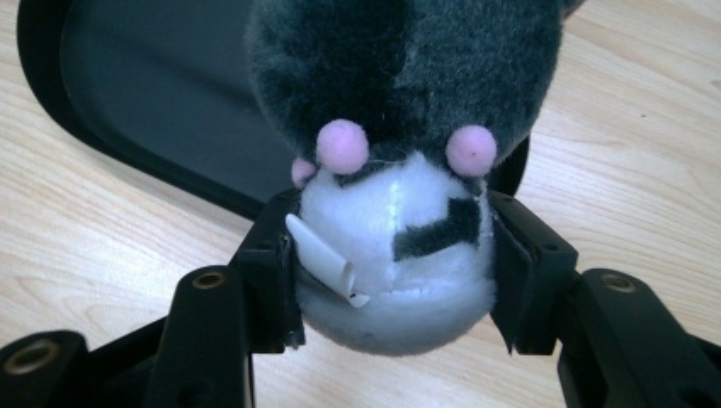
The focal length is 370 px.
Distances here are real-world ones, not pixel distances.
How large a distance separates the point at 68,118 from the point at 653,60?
0.369 meters

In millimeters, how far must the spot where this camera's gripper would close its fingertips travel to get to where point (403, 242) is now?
40

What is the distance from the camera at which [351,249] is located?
75 millimetres

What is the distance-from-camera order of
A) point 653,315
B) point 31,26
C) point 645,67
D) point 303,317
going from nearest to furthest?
1. point 653,315
2. point 303,317
3. point 31,26
4. point 645,67

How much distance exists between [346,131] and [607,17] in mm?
263

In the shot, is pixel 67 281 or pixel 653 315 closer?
pixel 653 315

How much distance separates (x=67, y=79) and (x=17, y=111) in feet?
0.122

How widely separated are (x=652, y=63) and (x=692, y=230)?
11.0cm

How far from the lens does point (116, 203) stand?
0.228 metres

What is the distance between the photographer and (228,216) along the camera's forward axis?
0.749 ft

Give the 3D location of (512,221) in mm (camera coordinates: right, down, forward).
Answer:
(35, 4, 84)

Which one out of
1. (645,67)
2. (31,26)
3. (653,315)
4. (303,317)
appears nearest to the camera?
(653,315)

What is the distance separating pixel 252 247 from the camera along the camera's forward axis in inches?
3.01

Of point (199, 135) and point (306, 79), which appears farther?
point (199, 135)

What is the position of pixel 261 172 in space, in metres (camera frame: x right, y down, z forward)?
(-0.061, -0.019, 0.228)

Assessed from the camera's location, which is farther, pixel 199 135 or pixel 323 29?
pixel 199 135

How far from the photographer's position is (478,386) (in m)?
0.222

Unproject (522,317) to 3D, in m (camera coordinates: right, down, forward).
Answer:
(0.034, 0.024, 0.076)

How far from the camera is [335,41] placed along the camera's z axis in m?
0.065

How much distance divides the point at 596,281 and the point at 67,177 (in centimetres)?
28.0

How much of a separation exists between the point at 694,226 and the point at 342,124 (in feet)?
0.889

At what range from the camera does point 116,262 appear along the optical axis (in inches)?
8.88

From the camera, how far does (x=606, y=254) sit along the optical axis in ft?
0.753

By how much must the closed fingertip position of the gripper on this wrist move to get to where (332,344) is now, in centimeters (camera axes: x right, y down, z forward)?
(-2.5, 7.9, 11.1)

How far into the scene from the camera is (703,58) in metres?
0.240

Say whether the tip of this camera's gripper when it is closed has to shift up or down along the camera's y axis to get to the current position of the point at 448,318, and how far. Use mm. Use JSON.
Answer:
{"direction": "down", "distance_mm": 17}

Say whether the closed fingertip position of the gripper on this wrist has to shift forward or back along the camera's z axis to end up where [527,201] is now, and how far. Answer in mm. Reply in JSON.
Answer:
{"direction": "forward", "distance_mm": 119}
